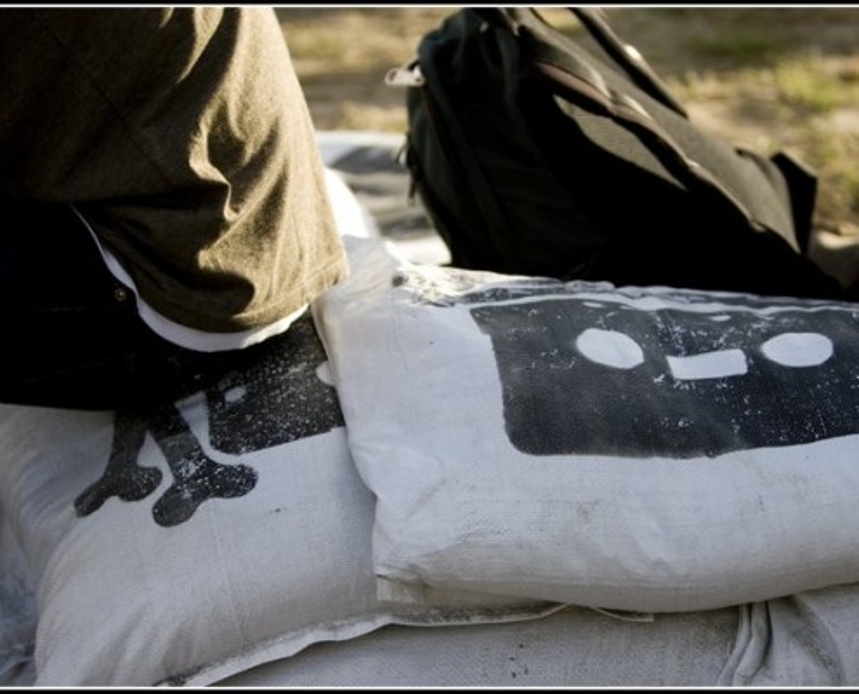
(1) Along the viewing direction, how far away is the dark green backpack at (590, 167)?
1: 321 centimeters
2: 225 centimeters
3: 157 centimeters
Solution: 3: 157 centimeters
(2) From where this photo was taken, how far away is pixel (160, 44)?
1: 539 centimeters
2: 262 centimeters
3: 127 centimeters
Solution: 3: 127 centimeters
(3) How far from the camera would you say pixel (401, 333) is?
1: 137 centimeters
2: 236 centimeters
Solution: 1: 137 centimeters
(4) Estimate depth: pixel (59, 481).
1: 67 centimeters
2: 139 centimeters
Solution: 2: 139 centimeters
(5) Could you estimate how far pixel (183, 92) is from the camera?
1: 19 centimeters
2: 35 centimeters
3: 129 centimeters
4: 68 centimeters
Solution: 3: 129 centimeters
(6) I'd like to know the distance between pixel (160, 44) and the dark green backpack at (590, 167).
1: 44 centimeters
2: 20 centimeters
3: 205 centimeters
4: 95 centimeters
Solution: 1: 44 centimeters
